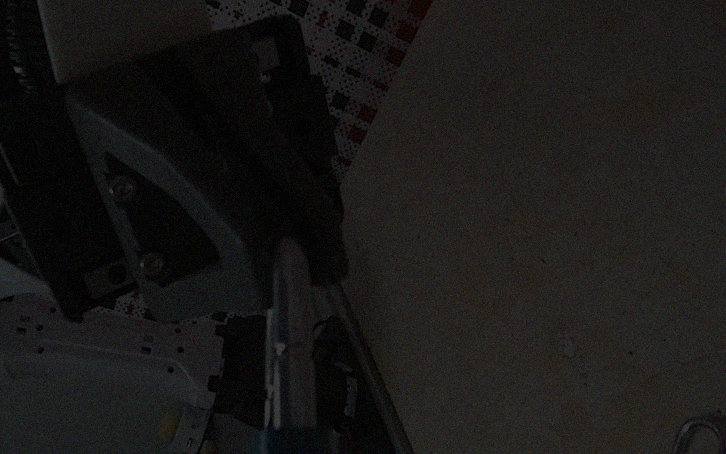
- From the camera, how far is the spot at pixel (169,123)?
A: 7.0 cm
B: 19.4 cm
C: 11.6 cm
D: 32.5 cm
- C
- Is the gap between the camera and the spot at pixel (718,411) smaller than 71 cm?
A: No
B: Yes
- B
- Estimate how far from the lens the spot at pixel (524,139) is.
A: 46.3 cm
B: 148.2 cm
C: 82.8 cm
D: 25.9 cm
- A
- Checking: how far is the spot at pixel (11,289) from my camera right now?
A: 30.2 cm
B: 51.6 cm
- A
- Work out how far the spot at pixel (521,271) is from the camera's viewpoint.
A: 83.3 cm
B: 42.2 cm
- B
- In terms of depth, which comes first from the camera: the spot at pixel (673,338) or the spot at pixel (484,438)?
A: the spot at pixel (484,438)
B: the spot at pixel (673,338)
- B
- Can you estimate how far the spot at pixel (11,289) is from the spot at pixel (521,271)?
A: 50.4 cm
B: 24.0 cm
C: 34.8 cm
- C
